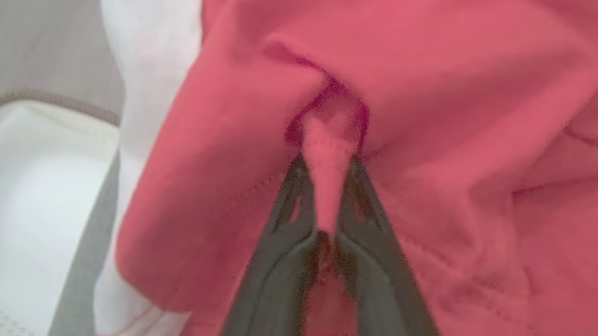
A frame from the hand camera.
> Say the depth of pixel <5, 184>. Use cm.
About 48.4 centimeters
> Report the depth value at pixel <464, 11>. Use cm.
About 10.4 centimeters
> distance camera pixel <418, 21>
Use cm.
About 10.5 centimeters
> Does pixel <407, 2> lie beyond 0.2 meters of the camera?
No
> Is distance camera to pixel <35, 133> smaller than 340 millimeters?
No
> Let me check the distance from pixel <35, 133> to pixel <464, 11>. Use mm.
About 506 millimeters
